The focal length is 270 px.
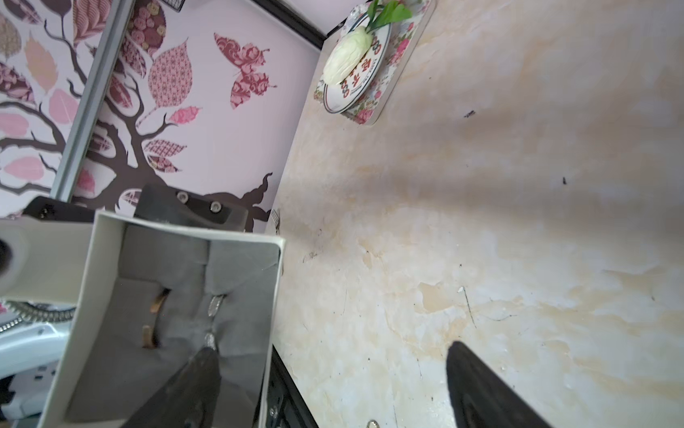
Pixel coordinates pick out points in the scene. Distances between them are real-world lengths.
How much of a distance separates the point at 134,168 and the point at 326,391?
0.623m

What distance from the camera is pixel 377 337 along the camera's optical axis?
338mm

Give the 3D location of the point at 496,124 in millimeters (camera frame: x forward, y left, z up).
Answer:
(285, -159, 87)

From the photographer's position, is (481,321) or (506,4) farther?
(506,4)

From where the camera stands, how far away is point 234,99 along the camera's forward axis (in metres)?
0.715

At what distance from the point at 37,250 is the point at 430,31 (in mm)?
484

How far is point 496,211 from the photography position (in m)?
0.262

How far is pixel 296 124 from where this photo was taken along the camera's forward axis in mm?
814

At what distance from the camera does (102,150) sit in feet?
1.933

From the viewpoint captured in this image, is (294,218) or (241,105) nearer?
(294,218)

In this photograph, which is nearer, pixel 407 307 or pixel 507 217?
pixel 507 217

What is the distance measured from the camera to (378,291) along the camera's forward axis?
0.356 metres

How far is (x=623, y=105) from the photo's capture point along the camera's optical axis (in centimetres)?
20.8

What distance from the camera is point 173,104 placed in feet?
2.120

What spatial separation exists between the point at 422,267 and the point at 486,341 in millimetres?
91

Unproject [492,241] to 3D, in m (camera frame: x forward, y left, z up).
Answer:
(0.259, -0.139, -0.023)

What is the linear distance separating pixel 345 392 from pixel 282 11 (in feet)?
2.666

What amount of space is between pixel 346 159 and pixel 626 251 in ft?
1.264

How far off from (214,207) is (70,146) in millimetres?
596

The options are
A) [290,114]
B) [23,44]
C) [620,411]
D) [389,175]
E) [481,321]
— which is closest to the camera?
[620,411]

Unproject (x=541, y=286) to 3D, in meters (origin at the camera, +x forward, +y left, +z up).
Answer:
(0.220, -0.156, -0.052)

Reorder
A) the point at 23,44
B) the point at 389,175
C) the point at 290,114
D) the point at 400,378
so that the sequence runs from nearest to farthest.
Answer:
the point at 400,378 → the point at 389,175 → the point at 23,44 → the point at 290,114

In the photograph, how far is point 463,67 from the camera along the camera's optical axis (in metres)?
0.338
